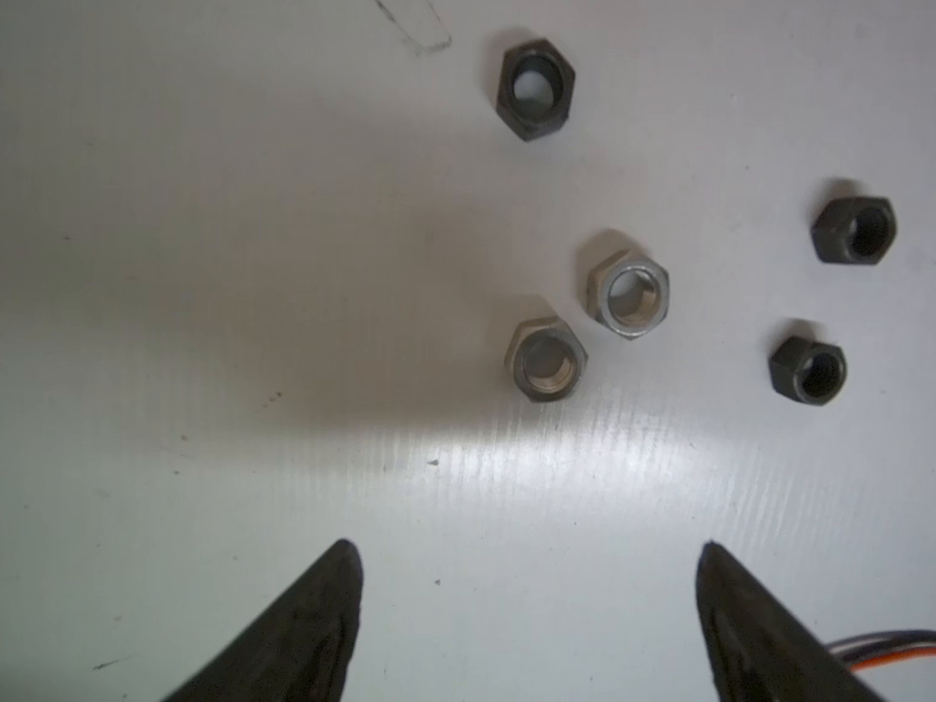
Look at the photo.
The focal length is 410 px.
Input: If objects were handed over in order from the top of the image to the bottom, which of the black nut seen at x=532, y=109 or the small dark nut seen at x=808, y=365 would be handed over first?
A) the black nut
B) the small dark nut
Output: A
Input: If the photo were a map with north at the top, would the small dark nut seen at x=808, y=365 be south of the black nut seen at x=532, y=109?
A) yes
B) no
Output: A
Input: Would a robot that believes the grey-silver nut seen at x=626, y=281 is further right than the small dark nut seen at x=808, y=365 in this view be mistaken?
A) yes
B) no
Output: A
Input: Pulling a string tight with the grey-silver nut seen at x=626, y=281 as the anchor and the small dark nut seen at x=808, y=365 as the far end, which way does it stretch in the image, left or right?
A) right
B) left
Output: A
